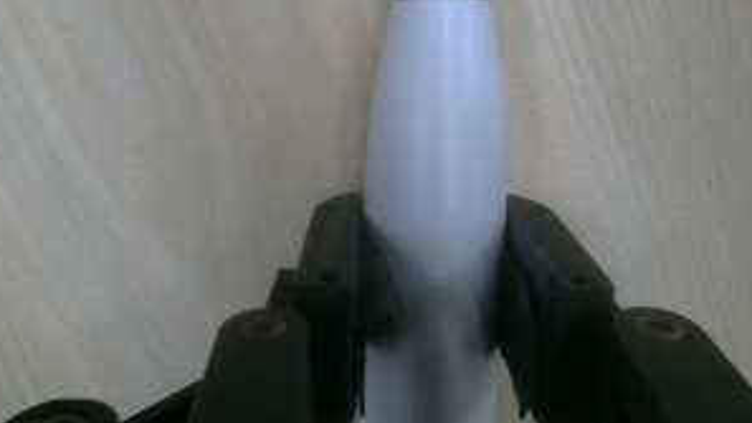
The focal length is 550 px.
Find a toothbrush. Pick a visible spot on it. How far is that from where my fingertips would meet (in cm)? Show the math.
Where the fingertips would meet: pixel (419, 232), depth ≈ 11.2 cm
Toothbrush: pixel (434, 191), depth ≈ 8.0 cm
Forward = object depth − fingertip depth = 8.0 − 11.2 = -3.2 cm
Right of the fingertips ≈ 0.0 cm
Down from the fingertips ≈ -0.8 cm
Straight-line distance = √(forward² + right² + down²) = √((-3.2)² + 0.0² + (-0.8)²) = 3.3 cm
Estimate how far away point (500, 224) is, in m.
0.084
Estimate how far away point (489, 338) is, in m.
0.085
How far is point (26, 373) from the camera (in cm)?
12.0
